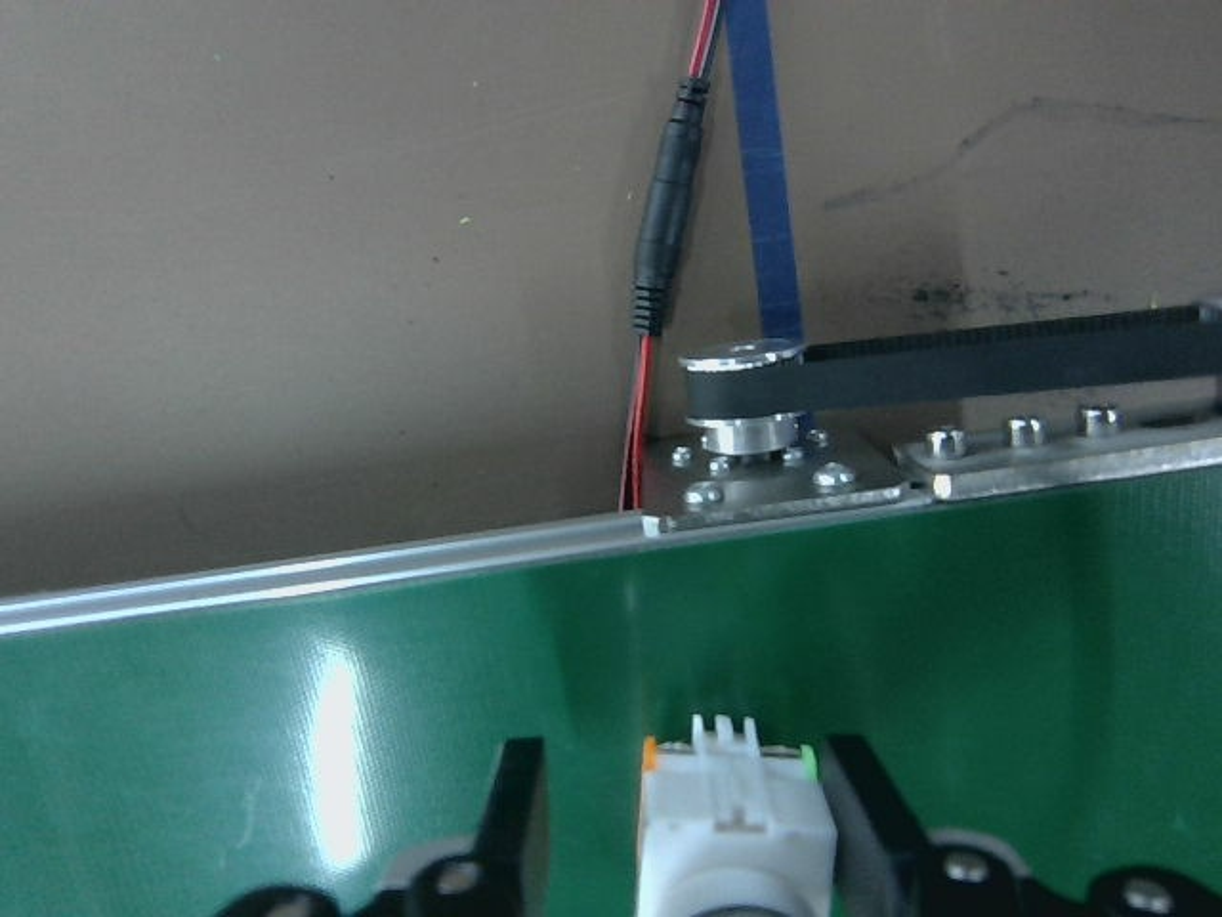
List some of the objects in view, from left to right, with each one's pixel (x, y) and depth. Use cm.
- black cable connector: [669, 201], 20.8 cm
- metal bracket: [688, 488], 17.8 cm
- silver metal pulley: [749, 436], 18.3 cm
- blue tape strip: [764, 123], 21.0 cm
- metal bracket: [1024, 457], 15.8 cm
- green conveyor belt: [1043, 673], 16.5 cm
- black timing belt: [1182, 341], 15.5 cm

